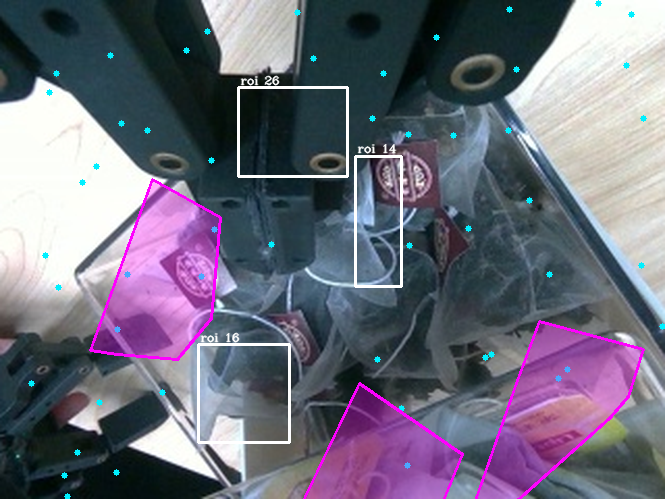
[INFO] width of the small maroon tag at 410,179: 0.5 inches
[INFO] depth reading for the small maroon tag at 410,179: 3.8 inches
